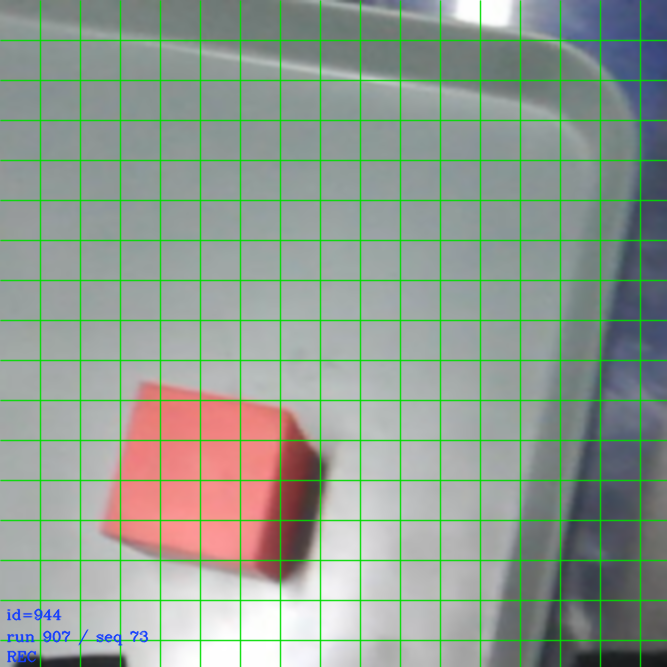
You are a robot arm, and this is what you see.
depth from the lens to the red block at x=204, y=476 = 0.214 m.
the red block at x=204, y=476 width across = 0.036 m.
